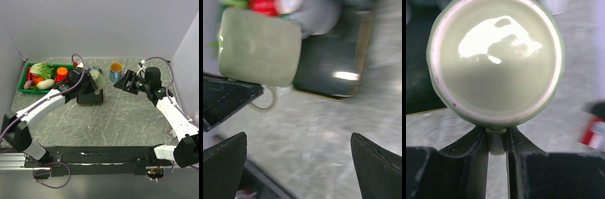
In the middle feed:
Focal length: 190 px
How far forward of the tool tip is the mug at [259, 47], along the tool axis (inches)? 3.8 inches.
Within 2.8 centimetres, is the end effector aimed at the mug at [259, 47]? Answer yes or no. No.
